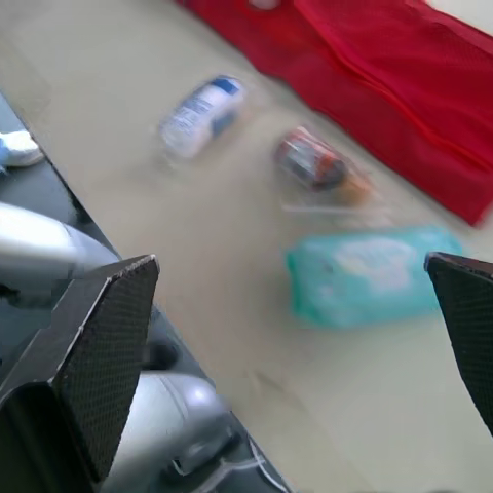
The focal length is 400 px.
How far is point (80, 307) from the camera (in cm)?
6.8
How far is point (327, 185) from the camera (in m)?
0.23
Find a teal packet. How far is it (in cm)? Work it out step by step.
Pixel: (354, 279)
Endpoints: (372, 231), (380, 322)
Size in the image = √((380 − 372)² + (322 − 231)²) = 91 px
Real size ≈ 4.7 cm
Distance from the camera = focal length × real size / size in the image = 400 × 4.7 / 91 = 20.7 cm
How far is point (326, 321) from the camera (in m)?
0.19
